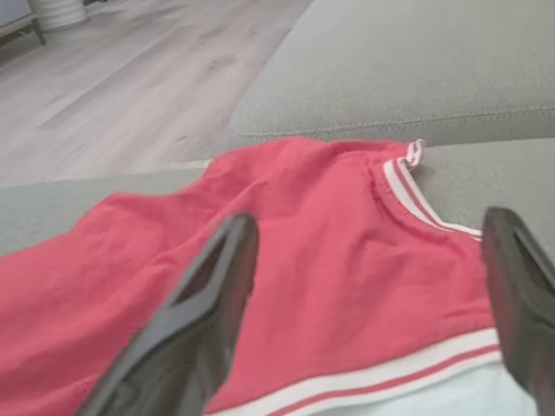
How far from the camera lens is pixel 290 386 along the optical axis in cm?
23.9

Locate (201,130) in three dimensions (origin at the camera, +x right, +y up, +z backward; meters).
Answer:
(-0.207, 0.218, -1.585)

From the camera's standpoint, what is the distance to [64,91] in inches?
87.00

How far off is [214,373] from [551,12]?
78.8 centimetres

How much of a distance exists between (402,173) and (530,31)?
439 mm

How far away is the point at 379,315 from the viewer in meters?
0.260

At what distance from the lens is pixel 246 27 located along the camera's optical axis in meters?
2.557

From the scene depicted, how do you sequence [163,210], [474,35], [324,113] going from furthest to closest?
1. [474,35]
2. [324,113]
3. [163,210]

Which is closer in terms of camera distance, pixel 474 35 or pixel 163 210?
pixel 163 210

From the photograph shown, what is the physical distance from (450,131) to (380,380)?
389 millimetres

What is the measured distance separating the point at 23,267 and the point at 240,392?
0.182 meters

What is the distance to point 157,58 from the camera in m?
2.379

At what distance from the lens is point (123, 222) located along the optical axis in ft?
1.221

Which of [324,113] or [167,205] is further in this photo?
[324,113]

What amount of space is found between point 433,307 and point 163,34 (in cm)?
272.2

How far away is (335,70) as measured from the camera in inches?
26.74

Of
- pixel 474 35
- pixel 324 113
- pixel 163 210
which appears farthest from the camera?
pixel 474 35

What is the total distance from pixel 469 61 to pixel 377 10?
29.0cm

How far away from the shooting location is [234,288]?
92 mm

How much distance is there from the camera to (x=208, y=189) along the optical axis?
386 millimetres

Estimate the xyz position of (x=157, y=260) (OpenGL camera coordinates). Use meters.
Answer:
(-0.067, -0.030, -0.333)

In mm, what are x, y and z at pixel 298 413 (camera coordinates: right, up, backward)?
(9, -82, -227)
